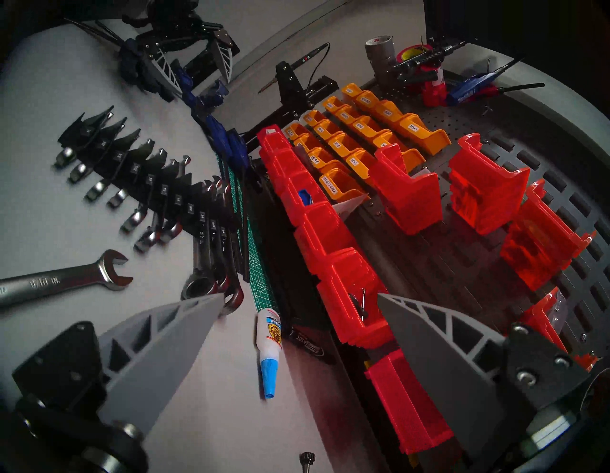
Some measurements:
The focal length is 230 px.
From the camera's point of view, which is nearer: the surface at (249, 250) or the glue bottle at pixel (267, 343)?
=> the glue bottle at pixel (267, 343)
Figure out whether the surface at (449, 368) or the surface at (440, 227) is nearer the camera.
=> the surface at (449, 368)
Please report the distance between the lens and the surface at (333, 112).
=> 0.672 meters
